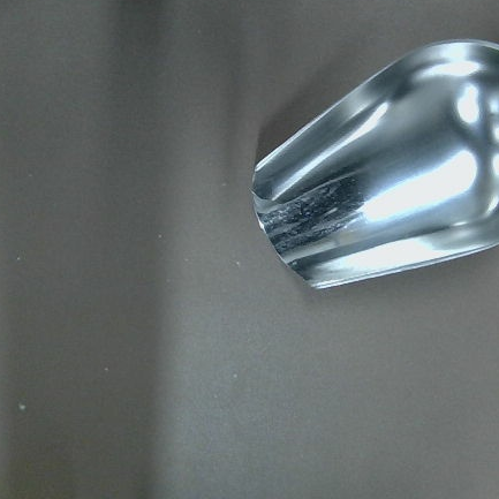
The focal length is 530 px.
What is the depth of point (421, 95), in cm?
24.9
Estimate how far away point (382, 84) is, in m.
0.243
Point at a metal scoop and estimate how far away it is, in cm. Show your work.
Pixel: (439, 158)
Edge pixels: (432, 45), (489, 247)
Size in pixels = √((489 - 432)² + (247 - 45)²) = 210 px
Physical size ≈ 9.6 cm
Distance = focal length · physical size / size in pixels = 530 · 9.6 / 210 = 24.2 cm
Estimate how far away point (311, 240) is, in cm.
26.8
